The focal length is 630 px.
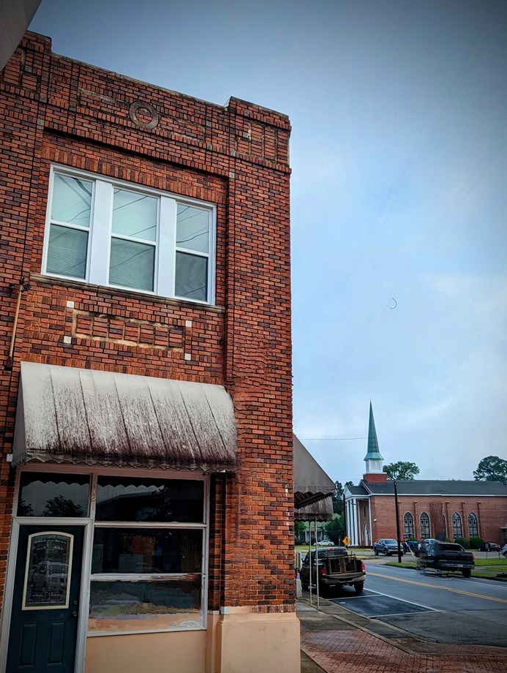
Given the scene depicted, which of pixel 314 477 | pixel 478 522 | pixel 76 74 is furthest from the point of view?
pixel 478 522

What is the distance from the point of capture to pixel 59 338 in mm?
9295

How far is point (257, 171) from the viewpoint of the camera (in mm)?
11634

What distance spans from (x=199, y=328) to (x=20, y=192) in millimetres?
3433

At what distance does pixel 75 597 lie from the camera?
8751 mm

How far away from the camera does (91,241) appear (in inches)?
396

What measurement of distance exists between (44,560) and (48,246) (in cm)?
465

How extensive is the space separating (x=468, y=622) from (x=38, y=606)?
12211mm

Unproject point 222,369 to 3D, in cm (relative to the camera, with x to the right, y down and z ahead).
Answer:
(-52, 54, 1046)

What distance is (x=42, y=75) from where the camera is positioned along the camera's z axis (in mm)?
10127

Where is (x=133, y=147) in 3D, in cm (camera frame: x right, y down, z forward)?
(-201, -317, 1062)

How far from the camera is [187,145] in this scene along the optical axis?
1110 centimetres

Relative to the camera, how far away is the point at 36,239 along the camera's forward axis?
958cm

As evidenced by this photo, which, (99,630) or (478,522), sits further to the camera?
(478,522)

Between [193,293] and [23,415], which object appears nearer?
[23,415]

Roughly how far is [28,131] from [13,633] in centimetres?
727

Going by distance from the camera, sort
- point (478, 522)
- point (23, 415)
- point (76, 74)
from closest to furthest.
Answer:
point (23, 415), point (76, 74), point (478, 522)

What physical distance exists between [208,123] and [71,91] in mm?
2420

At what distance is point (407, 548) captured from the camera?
57785mm

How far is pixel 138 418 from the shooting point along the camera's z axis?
352 inches

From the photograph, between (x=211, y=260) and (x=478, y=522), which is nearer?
(x=211, y=260)

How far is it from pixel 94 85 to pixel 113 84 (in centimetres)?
34

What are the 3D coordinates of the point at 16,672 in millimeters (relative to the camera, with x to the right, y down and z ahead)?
(-3106, 4404, 8187)
